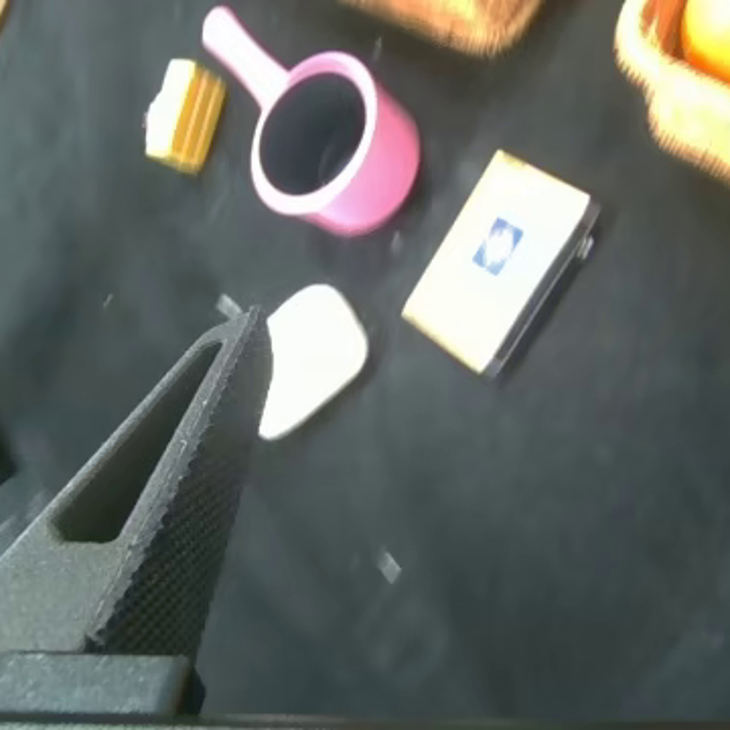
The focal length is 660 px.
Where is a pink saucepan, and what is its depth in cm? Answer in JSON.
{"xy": [335, 142], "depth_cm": 42.5}
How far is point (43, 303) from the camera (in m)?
0.561
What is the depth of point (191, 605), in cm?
8.9
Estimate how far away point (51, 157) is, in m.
0.585
